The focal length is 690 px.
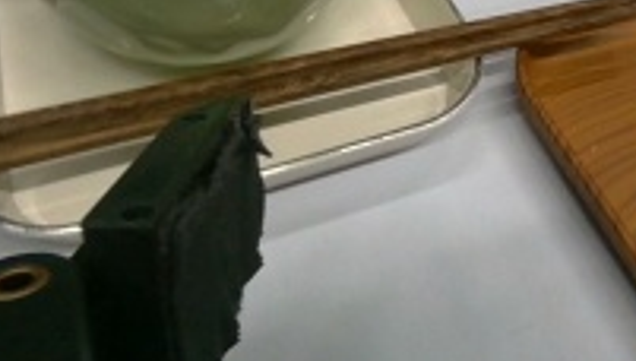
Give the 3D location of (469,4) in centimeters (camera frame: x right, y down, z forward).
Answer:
(5.6, -6.5, 24.4)

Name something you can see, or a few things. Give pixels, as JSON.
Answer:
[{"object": "small white square tray", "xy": [371, 118]}]

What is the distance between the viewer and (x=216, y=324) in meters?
0.09

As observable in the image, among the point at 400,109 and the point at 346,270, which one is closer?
the point at 346,270

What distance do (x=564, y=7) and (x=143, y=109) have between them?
132 mm

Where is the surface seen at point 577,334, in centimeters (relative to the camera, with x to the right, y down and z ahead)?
(6.7, 4.0, 17.5)

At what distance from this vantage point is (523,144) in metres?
0.21

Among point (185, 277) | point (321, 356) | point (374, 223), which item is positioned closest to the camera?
point (185, 277)

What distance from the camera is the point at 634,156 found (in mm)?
200

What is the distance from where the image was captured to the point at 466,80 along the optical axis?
20.5 centimetres

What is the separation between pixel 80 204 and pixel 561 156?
136 millimetres

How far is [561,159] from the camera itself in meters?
0.19

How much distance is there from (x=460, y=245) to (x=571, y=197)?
0.04m

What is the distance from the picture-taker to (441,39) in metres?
0.20

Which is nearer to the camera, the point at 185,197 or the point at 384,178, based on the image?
the point at 185,197

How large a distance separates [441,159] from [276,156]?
0.05 metres

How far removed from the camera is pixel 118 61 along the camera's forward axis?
0.23m

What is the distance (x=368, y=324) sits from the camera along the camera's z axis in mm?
179
